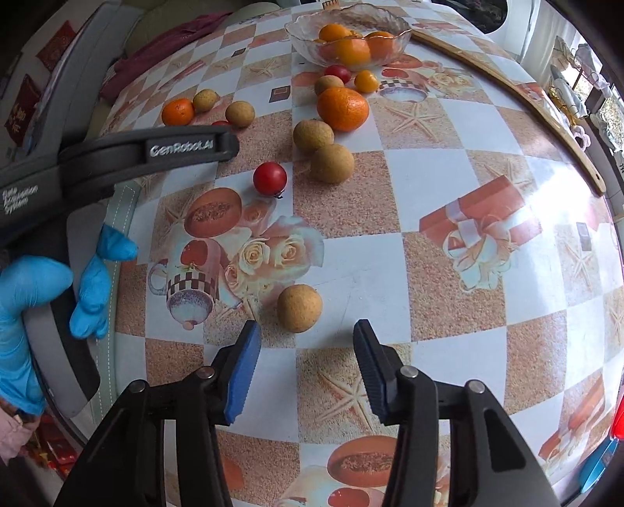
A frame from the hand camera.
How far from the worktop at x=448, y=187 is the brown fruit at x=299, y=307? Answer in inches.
4.8 inches
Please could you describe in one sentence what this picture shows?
A black two-fingered gripper reaches over a table with a checkered, patterned cover, where small round brown, orange and red produce is scattered near a clear bowl holding orange fruit, while a blue-gloved hand and a device marked Grabette are at the left.
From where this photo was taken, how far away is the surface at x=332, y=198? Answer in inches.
5.9 inches
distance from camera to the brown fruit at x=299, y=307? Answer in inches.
4.6 inches
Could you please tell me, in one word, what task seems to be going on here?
Picking
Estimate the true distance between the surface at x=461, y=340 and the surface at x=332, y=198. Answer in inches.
4.7 inches
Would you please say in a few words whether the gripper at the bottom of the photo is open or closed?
It is open
